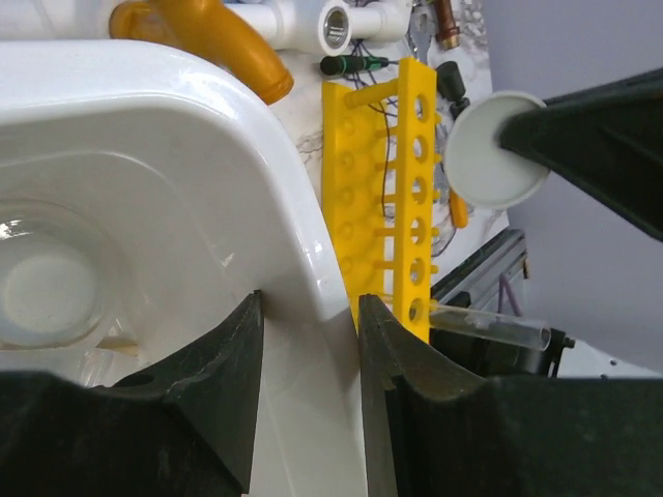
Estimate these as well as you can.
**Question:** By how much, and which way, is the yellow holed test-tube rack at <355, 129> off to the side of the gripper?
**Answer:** right: 26 mm

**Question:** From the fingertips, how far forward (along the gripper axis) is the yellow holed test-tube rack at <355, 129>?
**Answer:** 244 mm

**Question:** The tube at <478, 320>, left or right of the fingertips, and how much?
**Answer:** right: 124 mm

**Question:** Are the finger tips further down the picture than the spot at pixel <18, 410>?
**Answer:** no

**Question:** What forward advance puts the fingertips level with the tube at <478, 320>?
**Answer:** 89 mm

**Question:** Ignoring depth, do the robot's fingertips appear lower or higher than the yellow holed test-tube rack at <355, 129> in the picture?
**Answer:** lower

